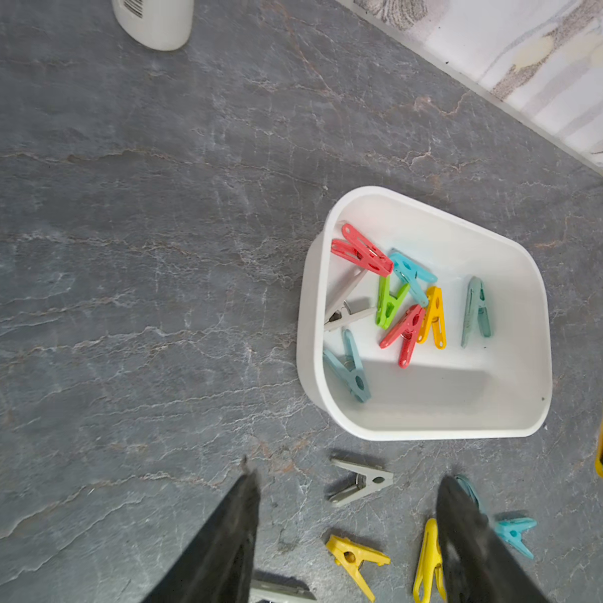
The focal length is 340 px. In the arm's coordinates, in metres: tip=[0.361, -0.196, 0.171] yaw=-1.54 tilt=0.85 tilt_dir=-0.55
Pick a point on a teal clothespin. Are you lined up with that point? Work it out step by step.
Teal clothespin: pixel (352, 375)
Where the gripper would land, going straight down: (220, 424)
Error right in the picture ≈ 0.095 m
Error up in the picture ≈ 0.029 m
Picture right, in the arm's axes = (cos(yaw), sin(yaw)) = (cos(-1.54), sin(-1.54)) = (0.031, -1.000)
Picture up, in the arm's axes = (-sin(yaw), cos(yaw)) = (1.000, 0.031)
Move = error right × picture right + error up × picture up = 0.095 × (0.031, -1.000) + 0.029 × (1.000, 0.031) = (0.032, -0.094) m
Goal = tip + move = (0.361, -0.196) + (0.032, -0.094) = (0.393, -0.290) m
Distance to move = √(0.032² + (-0.094)²) = 0.099 m
Lined up (within 0.02 m)? 0.099 ≥ 0.02, so no
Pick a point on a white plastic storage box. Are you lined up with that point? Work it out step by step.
White plastic storage box: pixel (475, 390)
Where the gripper would land, going straight down: (220, 424)
Error right in the picture ≈ 0.247 m
Error up in the picture ≈ 0.014 m
Picture right, in the arm's axes = (cos(yaw), sin(yaw)) = (cos(-1.54), sin(-1.54)) = (0.031, -1.000)
Picture up, in the arm's axes = (-sin(yaw), cos(yaw)) = (1.000, 0.031)
Move = error right × picture right + error up × picture up = 0.247 × (0.031, -1.000) + 0.014 × (1.000, 0.031) = (0.022, -0.247) m
Goal = tip + move = (0.361, -0.196) + (0.022, -0.247) = (0.383, -0.443) m
Distance to move = √(0.022² + (-0.247)²) = 0.248 m
Lined up (within 0.02 m)? 0.248 ≥ 0.02, so no
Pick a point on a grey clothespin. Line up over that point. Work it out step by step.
Grey clothespin: pixel (375, 478)
Where the gripper would land, going straight down: (220, 424)
Error right in the picture ≈ 0.120 m
Error up in the picture ≈ -0.047 m
Picture right, in the arm's axes = (cos(yaw), sin(yaw)) = (cos(-1.54), sin(-1.54)) = (0.031, -1.000)
Picture up, in the arm's axes = (-sin(yaw), cos(yaw)) = (1.000, 0.031)
Move = error right × picture right + error up × picture up = 0.120 × (0.031, -1.000) + (-0.047) × (1.000, 0.031) = (-0.043, -0.121) m
Goal = tip + move = (0.361, -0.196) + (-0.043, -0.121) = (0.318, -0.317) m
Distance to move = √((-0.043)² + (-0.121)²) = 0.128 m
Lined up before the move (within 0.02 m)? 0.128 ≥ 0.02, so no
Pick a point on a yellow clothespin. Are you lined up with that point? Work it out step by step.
Yellow clothespin: pixel (352, 554)
Where the gripper would land, going straight down: (220, 424)
Error right in the picture ≈ 0.099 m
Error up in the picture ≈ -0.094 m
Picture right, in the arm's axes = (cos(yaw), sin(yaw)) = (cos(-1.54), sin(-1.54)) = (0.031, -1.000)
Picture up, in the arm's axes = (-sin(yaw), cos(yaw)) = (1.000, 0.031)
Move = error right × picture right + error up × picture up = 0.099 × (0.031, -1.000) + (-0.094) × (1.000, 0.031) = (-0.091, -0.102) m
Goal = tip + move = (0.361, -0.196) + (-0.091, -0.102) = (0.270, -0.298) m
Distance to move = √((-0.091)² + (-0.102)²) = 0.137 m
Lined up (within 0.02 m)? 0.137 ≥ 0.02, so no
